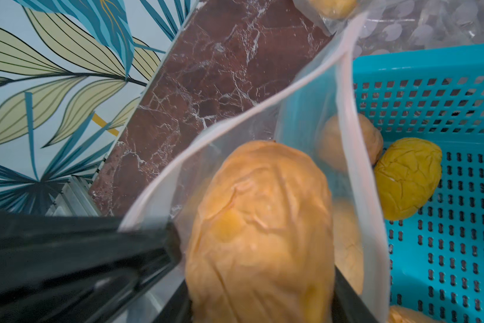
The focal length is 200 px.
<question>The teal basket at 467,98 is the target. How far do I shift sideways and vertically to align?</question>
<answer>Right 18.6 cm; up 4.9 cm</answer>
<question>remaining gripper advance to the teal basket at 467,98?</question>
<answer>12.2 cm</answer>
<question>How far should I advance the hand so its fingertips are level with the yellow potato at 408,171?</question>
<answer>10.7 cm</answer>
<question>left/right distance from the fingertips to the yellow potato at 408,171</question>
<answer>Right 14.3 cm</answer>
